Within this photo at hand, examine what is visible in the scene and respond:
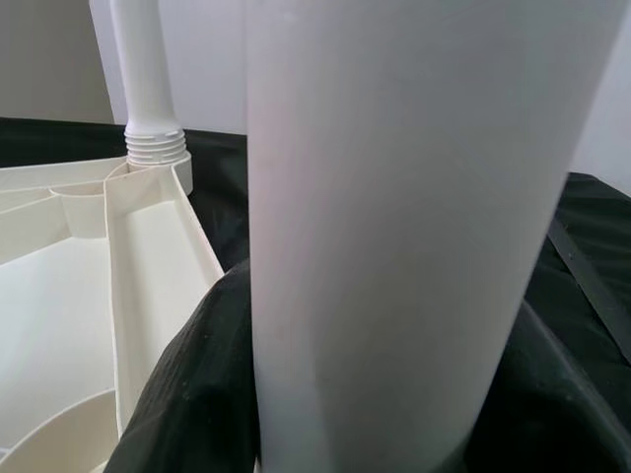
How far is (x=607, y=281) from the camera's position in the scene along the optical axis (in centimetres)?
25.1

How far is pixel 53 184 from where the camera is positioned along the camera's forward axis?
318mm

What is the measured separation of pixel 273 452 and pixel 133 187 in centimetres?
30.2

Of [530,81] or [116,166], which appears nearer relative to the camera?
[530,81]

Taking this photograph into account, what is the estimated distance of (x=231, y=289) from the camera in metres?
0.068

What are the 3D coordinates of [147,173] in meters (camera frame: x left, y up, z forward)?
(0.138, 0.043, 0.329)

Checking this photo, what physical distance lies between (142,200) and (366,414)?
316 millimetres

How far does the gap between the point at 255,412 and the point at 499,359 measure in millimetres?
38

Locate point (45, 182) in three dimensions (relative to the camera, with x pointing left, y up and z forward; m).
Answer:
(0.213, 0.034, 0.316)

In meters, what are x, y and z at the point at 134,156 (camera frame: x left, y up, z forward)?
(0.150, 0.058, 0.331)

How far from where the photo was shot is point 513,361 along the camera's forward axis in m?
0.057

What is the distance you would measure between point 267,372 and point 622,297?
10.47 inches

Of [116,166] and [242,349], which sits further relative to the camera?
[116,166]

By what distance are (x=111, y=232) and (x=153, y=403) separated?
0.241 meters

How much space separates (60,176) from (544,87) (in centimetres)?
35.9

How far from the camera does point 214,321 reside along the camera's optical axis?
0.202 ft

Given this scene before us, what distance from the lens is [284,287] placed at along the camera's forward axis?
5.3cm

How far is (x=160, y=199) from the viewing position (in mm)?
341

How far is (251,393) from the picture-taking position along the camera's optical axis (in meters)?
0.061

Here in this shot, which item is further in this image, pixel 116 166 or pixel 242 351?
pixel 116 166

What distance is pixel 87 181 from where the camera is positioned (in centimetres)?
32.8
